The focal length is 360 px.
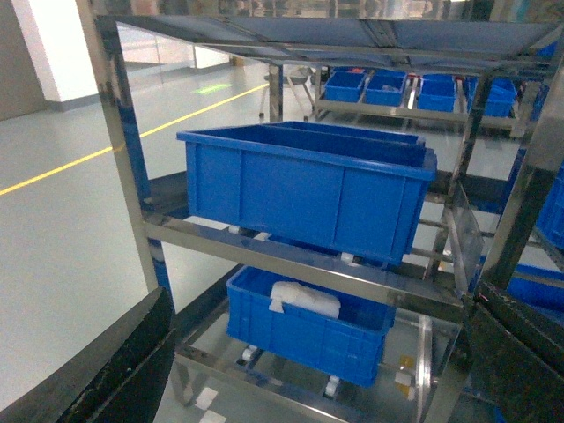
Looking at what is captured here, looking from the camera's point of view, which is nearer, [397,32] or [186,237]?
[397,32]

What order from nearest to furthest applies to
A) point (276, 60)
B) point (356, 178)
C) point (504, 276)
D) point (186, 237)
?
point (504, 276), point (356, 178), point (186, 237), point (276, 60)

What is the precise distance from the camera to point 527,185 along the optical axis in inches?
16.29

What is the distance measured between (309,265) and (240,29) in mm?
417

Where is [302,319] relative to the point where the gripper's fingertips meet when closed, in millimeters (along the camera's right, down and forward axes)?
(23, 221, 767)

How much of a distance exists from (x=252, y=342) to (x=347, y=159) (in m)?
0.61

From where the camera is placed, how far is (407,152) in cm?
86.1

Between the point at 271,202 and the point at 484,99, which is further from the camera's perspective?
the point at 484,99

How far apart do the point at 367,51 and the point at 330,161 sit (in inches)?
9.98

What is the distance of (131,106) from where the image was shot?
643 mm

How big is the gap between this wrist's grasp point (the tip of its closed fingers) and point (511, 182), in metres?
0.42

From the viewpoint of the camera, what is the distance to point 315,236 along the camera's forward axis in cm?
65.0

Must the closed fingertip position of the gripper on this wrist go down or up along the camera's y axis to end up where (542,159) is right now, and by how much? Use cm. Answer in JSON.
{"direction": "up", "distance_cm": 9.0}

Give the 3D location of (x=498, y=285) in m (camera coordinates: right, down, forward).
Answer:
(0.288, 0.091, 0.487)

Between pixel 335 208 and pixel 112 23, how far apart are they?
473mm

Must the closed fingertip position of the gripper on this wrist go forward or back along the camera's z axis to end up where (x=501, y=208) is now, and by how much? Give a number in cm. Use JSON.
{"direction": "forward", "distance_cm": 34.8}

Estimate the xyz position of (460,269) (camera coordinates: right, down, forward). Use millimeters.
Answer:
(337, 98, 699)

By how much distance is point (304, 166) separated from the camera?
2.009ft

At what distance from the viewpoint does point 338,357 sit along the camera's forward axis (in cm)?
86.3

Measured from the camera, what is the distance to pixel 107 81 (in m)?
0.60

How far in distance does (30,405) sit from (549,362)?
3.98 inches

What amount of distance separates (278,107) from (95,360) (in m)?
1.25

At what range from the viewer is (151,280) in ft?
2.67

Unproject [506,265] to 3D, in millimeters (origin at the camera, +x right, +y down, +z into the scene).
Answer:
(288, 62, 470)

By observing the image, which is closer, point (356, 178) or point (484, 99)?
point (356, 178)

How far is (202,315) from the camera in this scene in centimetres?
108.5

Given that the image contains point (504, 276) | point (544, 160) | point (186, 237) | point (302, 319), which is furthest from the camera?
point (302, 319)
